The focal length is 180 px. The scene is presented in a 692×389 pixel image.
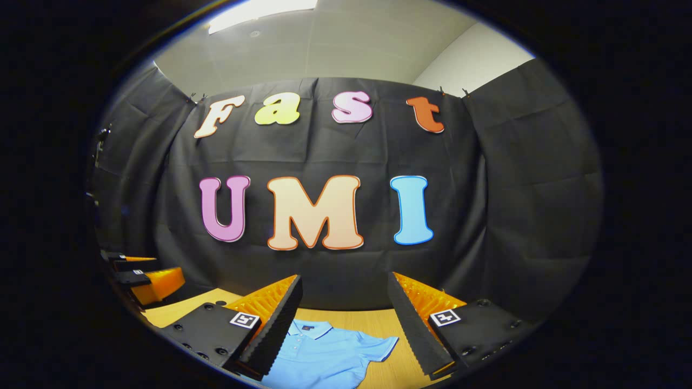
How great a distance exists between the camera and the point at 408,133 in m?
0.76

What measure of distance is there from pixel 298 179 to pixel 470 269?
919mm

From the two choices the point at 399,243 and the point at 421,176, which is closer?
the point at 399,243

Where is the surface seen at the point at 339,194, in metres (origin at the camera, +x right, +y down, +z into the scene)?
(-0.027, -0.016, 0.640)

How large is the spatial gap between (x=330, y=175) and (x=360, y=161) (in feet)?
0.47

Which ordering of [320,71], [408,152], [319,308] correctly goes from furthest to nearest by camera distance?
1. [320,71]
2. [408,152]
3. [319,308]

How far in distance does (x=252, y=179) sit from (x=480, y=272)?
1176 millimetres

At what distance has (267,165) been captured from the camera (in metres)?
0.64

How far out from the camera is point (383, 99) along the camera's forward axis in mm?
822

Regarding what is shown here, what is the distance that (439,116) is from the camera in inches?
33.03

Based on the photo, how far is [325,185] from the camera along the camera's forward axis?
0.65 m

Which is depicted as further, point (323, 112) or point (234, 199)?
point (323, 112)

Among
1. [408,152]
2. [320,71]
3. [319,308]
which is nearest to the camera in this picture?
[319,308]

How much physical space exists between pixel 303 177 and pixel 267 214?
8.43 inches

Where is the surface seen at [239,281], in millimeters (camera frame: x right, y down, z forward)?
(-465, 408, 563)

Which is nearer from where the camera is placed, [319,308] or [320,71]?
[319,308]

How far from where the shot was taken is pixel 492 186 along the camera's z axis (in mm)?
676

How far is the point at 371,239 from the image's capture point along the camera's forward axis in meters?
0.61

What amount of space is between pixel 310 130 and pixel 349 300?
837mm

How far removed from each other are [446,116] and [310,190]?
0.97m

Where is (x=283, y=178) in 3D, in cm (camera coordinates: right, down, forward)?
(-24.7, -8.9, 63.9)

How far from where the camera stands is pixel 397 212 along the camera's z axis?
63.8cm

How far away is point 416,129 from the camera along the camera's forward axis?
0.77 m
